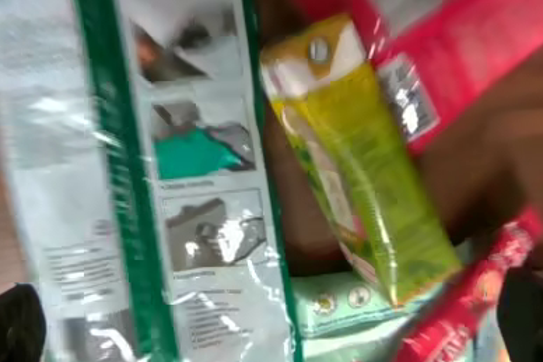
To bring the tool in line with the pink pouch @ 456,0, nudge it right.
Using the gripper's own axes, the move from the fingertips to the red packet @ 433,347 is 94 millimetres to the right, 127 millimetres down and 107 millimetres forward.
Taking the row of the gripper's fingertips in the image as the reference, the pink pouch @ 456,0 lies above it.
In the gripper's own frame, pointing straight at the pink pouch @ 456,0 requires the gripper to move up.
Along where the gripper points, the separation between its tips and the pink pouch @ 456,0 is 166 millimetres.
